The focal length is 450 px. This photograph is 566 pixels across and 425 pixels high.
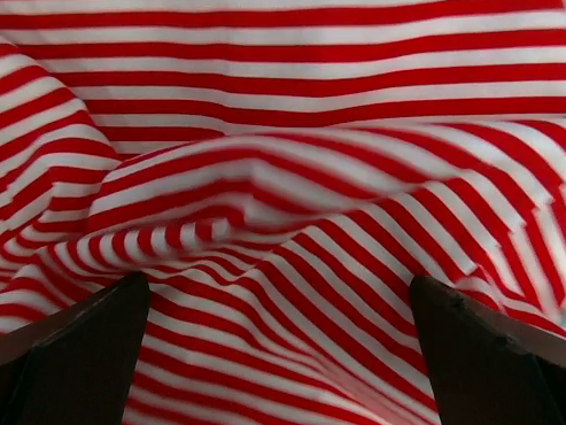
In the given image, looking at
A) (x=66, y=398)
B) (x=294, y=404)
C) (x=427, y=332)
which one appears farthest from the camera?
(x=294, y=404)

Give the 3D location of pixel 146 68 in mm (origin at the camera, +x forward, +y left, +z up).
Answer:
(146, 44, 46)

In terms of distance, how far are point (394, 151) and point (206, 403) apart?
10.7 centimetres

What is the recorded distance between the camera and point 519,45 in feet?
0.481

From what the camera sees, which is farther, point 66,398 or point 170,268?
point 170,268

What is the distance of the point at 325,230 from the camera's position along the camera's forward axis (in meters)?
0.144

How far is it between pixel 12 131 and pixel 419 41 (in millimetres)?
134

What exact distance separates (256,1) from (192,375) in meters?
0.125

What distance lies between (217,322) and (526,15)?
0.143 m

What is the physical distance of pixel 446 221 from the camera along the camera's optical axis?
0.451ft

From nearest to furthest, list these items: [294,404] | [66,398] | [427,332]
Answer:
[66,398]
[427,332]
[294,404]

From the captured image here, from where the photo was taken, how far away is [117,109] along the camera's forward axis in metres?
0.151

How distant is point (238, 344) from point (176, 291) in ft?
0.093

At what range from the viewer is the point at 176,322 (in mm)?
152

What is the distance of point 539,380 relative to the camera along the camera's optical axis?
0.076 meters

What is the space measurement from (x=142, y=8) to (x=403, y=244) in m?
0.110

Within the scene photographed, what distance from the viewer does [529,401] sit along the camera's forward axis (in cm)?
7.9

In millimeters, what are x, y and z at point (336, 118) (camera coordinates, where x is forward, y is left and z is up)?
(150, -18, 31)

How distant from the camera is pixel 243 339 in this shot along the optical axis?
0.154m

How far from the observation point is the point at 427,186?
13.7 centimetres

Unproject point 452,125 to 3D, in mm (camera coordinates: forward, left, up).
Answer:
(142, -54, 27)

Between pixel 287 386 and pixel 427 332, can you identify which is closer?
pixel 427 332

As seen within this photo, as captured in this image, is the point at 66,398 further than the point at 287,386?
No
